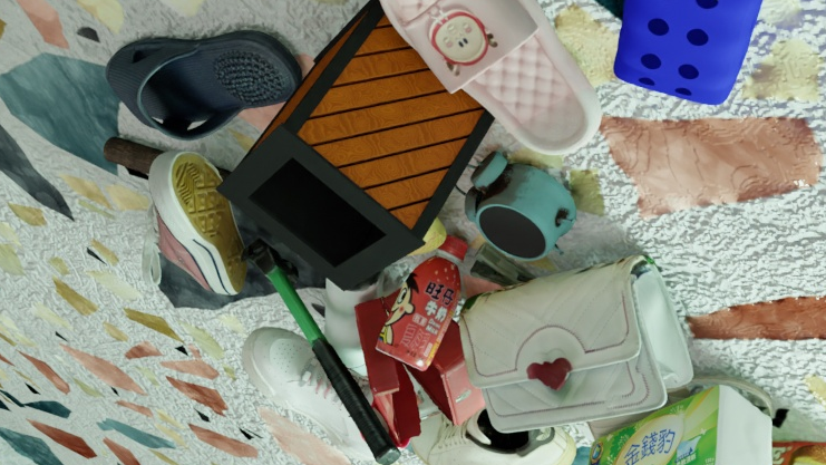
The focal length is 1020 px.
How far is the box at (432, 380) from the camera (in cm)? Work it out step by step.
Opposite edges: (359, 304), (408, 444)
Actual size across the view ≈ 16.9 cm
Size in pixels = √((408 - 359)² + (444 - 304)²) = 148 px
Depth = focal length · actual size / size in pixels = 1020 · 16.9 / 148 = 116.5 cm
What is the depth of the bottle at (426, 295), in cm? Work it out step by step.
Opposite edges: (457, 238), (397, 360)
Actual size across the view ≈ 13.9 cm
Size in pixels = √((457 - 397)² + (360 - 238)²) = 136 px
Depth = focal length · actual size / size in pixels = 1020 · 13.9 / 136 = 104.2 cm
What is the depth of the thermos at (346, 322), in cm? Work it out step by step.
Opposite edges: (380, 276), (364, 375)
Actual size across the view ≈ 12.0 cm
Size in pixels = √((380 - 364)² + (375 - 276)²) = 100 px
Depth = focal length · actual size / size in pixels = 1020 · 12.0 / 100 = 122.4 cm
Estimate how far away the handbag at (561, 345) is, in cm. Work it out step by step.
Opposite edges: (467, 374), (681, 324)
Actual size across the view ≈ 21.1 cm
Size in pixels = √((681 - 467)² + (374 - 324)²) = 220 px
Depth = focal length · actual size / size in pixels = 1020 · 21.1 / 220 = 97.8 cm
